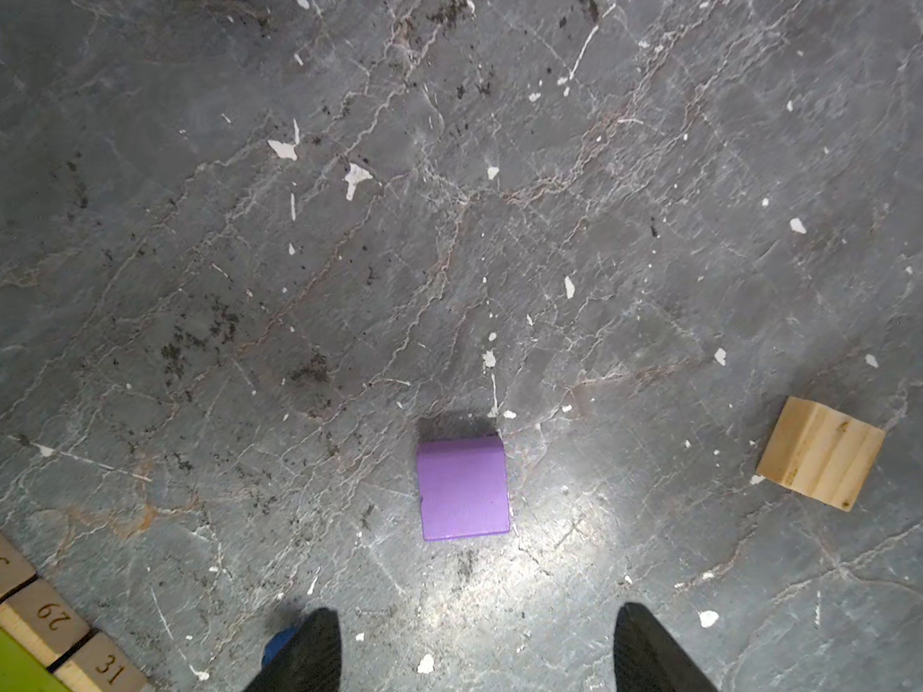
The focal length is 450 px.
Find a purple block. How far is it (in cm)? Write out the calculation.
Position in the image: (459, 467)
Opposite edges: (458, 440), (467, 536)
Size in the image = √((467 - 458)² + (536 - 440)²) = 96 px
Actual size ≈ 3.1 cm
Distance from the camera = focal length × actual size / size in the image = 450 × 3.1 / 96 = 14.5 cm
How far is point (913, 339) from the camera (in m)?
0.17
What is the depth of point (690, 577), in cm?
17.7
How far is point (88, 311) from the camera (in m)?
0.15
